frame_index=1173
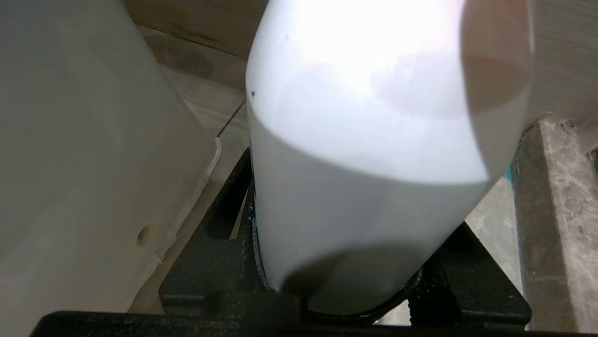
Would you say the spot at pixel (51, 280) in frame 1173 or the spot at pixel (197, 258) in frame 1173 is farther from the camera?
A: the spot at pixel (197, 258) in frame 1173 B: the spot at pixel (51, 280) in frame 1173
B

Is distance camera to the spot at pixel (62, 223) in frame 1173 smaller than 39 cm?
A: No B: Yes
B

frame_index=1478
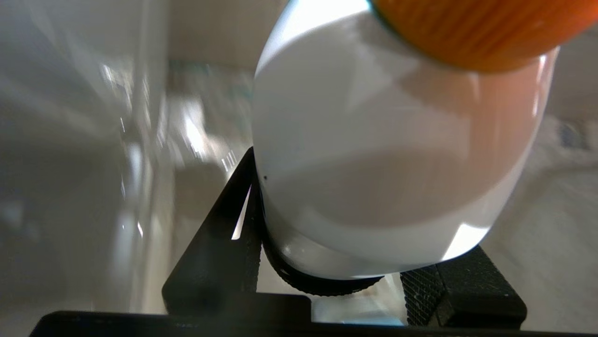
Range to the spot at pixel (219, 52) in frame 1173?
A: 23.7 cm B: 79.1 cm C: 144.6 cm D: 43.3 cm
D

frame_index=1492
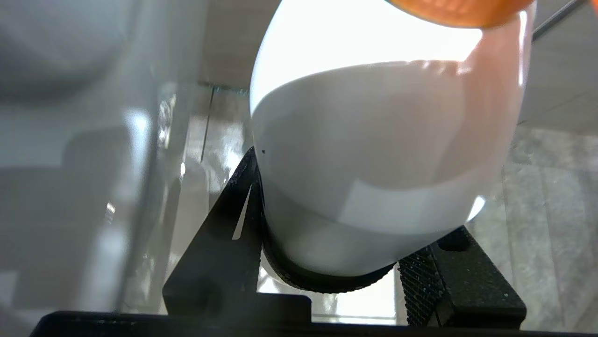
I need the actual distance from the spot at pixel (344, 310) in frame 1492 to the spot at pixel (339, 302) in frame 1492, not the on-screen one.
1.6 cm.

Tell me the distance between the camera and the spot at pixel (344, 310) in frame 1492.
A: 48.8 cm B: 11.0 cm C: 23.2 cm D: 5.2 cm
A

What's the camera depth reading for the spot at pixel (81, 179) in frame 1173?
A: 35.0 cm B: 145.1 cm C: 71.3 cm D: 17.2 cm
D

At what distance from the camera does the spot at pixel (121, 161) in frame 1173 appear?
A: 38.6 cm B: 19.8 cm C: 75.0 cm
B

